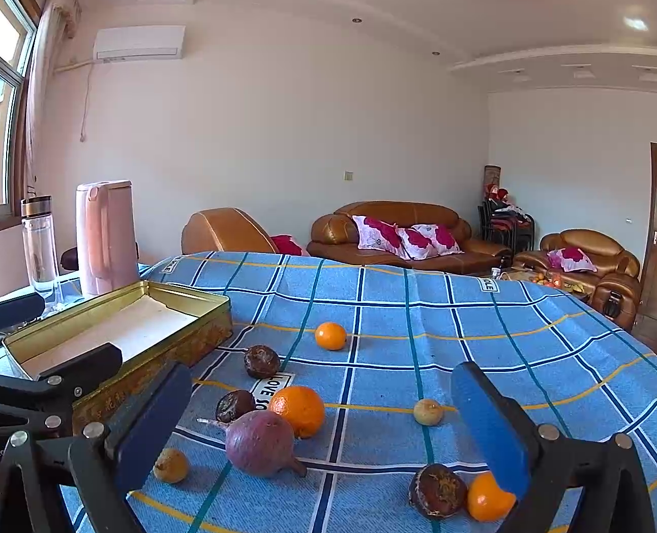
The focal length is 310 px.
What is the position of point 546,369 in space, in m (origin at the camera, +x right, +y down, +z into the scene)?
(0.277, 0.127, 0.308)

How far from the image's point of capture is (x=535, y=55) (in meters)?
2.344

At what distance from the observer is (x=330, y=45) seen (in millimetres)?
2618

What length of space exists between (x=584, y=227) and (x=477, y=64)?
2440mm

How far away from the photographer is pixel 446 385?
11.97 inches

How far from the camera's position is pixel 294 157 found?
275.2 cm

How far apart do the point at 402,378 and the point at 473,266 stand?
2768 millimetres

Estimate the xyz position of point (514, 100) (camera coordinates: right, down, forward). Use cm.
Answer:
(273.4, -243.0, 349.8)

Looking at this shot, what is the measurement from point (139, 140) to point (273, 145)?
1.192 meters

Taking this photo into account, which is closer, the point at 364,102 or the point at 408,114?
the point at 364,102

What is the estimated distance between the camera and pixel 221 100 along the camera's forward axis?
7.543 ft

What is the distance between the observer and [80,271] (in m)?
0.483

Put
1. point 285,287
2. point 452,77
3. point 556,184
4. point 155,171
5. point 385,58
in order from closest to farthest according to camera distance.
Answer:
point 285,287 < point 155,171 < point 385,58 < point 556,184 < point 452,77

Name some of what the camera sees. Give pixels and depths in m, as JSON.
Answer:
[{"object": "gold tin tray", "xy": [195, 325], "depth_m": 0.333}]

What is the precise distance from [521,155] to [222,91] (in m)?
3.849

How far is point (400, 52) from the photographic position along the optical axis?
3020 mm

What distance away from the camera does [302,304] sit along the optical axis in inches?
19.63

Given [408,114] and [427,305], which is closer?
[427,305]
